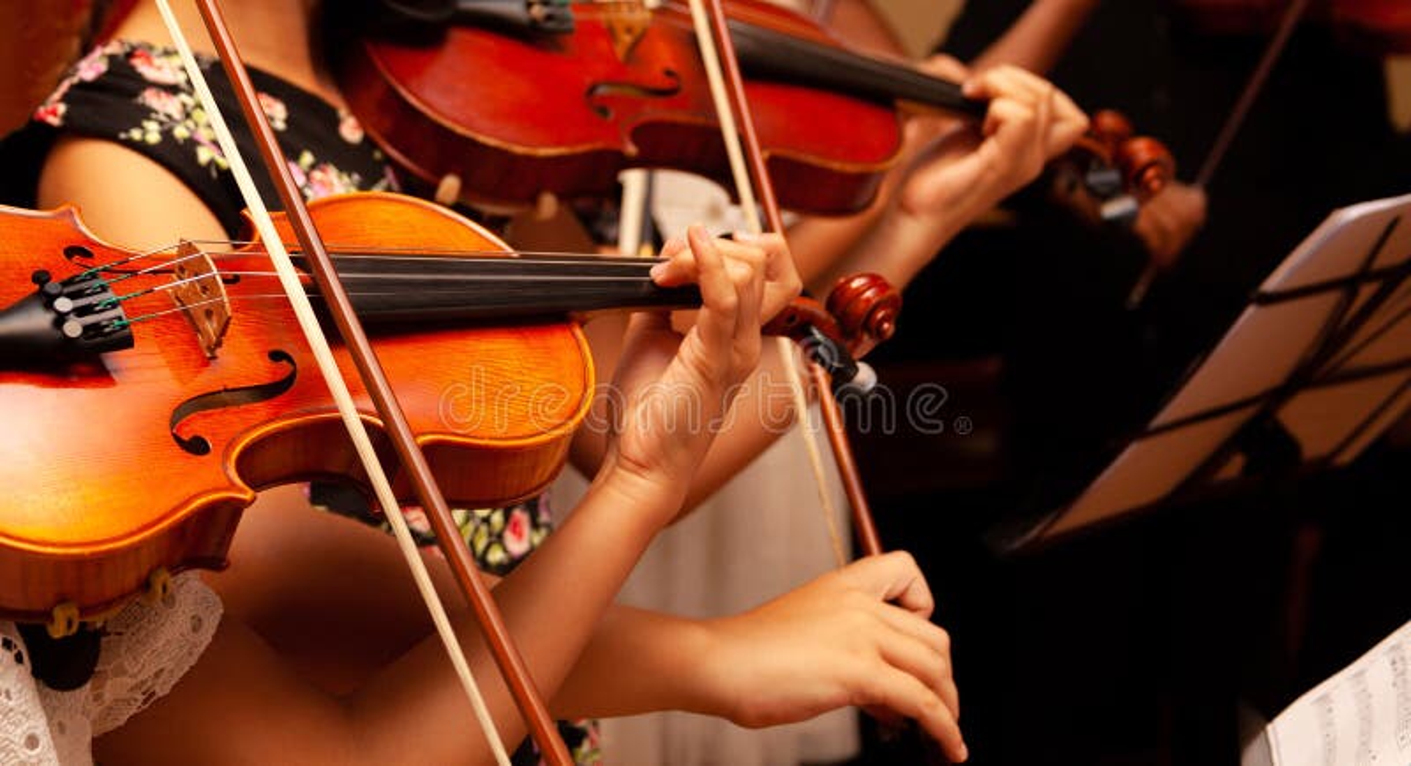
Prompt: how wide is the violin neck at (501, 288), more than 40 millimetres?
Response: no

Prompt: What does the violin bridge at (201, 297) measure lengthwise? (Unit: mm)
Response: Best guess, 49 millimetres.

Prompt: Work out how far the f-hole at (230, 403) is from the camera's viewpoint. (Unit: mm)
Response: 835 millimetres, roughly.

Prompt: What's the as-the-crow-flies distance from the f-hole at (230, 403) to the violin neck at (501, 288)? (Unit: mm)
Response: Best guess: 152 millimetres.

